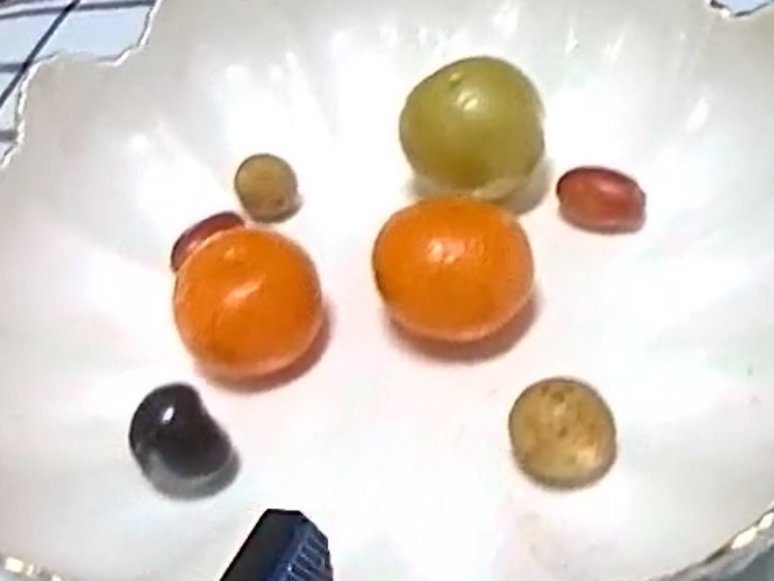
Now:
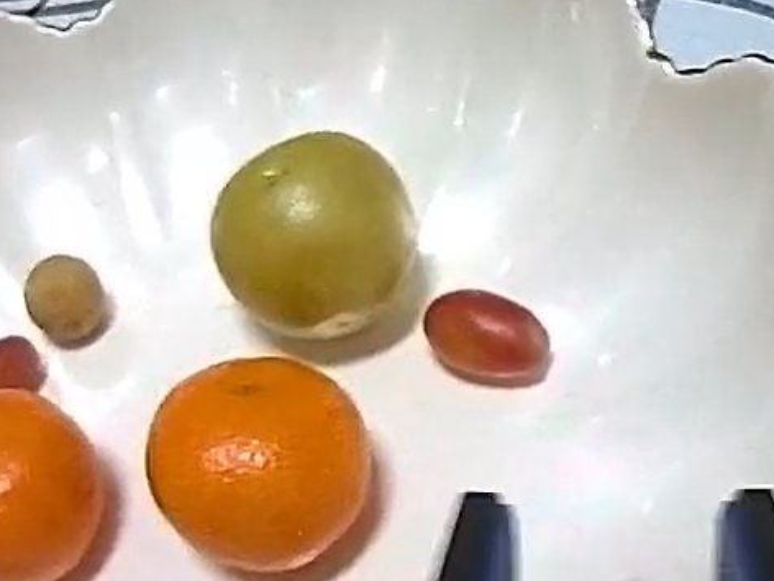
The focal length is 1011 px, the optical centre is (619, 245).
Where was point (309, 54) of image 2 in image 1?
[450, 14]
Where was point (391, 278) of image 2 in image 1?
[534, 158]
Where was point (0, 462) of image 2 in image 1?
[253, 270]
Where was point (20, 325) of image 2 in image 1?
[231, 204]
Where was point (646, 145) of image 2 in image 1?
[711, 65]
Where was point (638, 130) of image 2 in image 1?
[703, 62]
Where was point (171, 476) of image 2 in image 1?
[397, 268]
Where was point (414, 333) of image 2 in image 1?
[547, 199]
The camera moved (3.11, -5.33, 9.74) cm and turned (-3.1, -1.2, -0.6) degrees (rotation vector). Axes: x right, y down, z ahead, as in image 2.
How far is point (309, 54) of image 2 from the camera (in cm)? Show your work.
In image 1: (450, 14)
Lens distortion: too large to triangulate
Estimated depth ≈ 25.9 cm
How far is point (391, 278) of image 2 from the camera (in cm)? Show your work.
In image 1: (534, 158)
Lens distortion: small
Corrected for the turn = (534, 158) rotated by (3.1, 1.2, 0.6) degrees = (556, 102)
Disparity in y = 102 - 278 = -176 px
Pixels from centre = 102 - 245 = -143 px
Depth = (focal length × move down - pixels from centre × move ahead) / disparity = (1011 × (-5.33) - (-143) × 9.74) / (-176) = (-5388.63 - (-1392.82)) / (-176) = -3995.81 / (-176) = 22.7 cm
